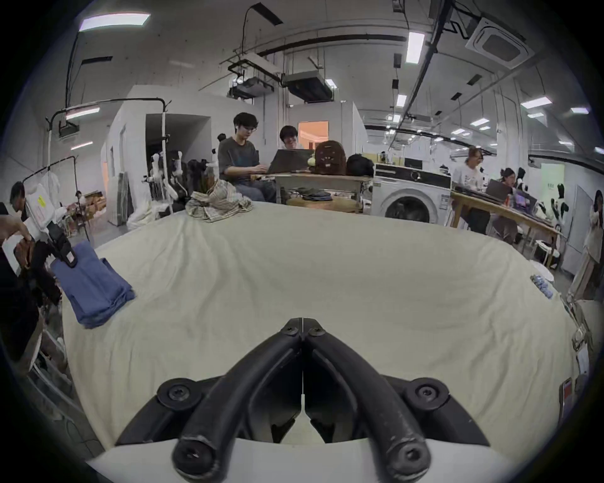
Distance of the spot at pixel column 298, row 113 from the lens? 5.3 m.
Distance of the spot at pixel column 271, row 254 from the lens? 0.5 m.
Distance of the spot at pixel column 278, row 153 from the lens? 1.3 m.
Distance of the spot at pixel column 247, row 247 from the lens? 0.5 m.
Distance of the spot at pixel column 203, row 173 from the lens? 4.0 m.
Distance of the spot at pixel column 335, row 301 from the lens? 0.3 m.
